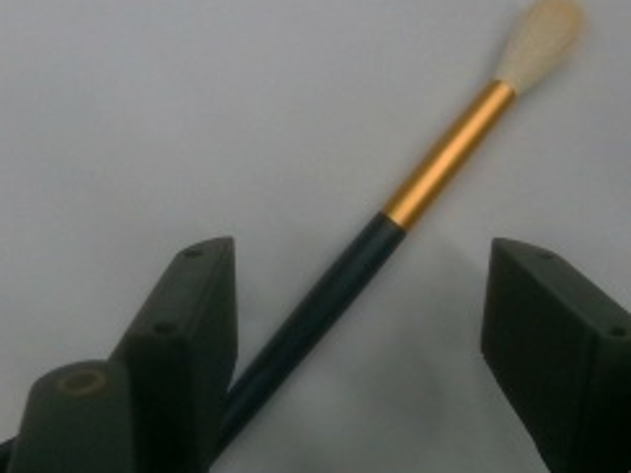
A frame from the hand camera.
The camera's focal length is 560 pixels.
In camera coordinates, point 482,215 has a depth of 4.7 in.
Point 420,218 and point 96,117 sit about 2.9 in from each other.
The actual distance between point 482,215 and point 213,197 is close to 2.3 in.
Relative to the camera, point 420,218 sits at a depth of 4.7 in.
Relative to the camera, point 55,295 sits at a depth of 4.8 in.
